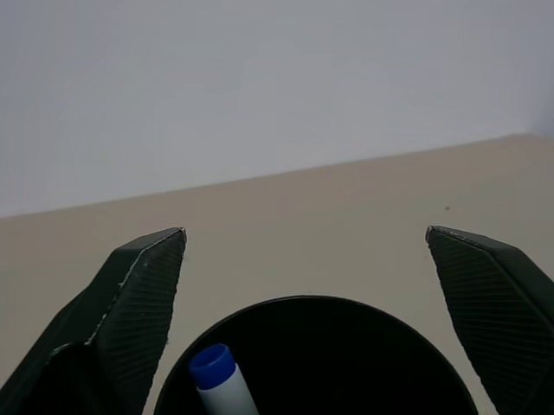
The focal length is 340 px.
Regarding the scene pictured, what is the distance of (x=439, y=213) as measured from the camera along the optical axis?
436 mm

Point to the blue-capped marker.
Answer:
[221,384]

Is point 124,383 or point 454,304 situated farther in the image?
point 454,304

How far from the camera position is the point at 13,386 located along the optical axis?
53 millimetres

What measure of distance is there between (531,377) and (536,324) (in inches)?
0.40

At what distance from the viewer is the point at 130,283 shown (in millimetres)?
66

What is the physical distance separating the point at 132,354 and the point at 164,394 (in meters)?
0.077

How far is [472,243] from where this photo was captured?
0.264 ft

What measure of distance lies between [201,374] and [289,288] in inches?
7.37

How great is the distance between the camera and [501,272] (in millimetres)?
69

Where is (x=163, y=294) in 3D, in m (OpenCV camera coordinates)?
(-0.029, 0.021, 0.085)

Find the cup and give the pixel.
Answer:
(317, 358)

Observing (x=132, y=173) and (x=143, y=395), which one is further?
(x=132, y=173)

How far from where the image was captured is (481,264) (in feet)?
0.247

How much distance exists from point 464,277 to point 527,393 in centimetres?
2.7

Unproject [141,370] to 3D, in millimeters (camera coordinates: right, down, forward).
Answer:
(-28, 34, 71)

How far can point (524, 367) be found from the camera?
6.3 centimetres

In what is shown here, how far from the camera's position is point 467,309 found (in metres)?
0.081

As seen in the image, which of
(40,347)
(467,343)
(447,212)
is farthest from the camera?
(447,212)
